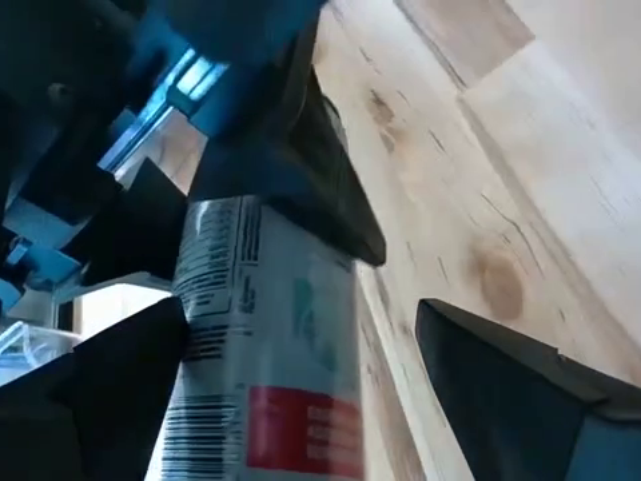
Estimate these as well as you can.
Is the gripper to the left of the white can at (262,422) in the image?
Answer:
nope
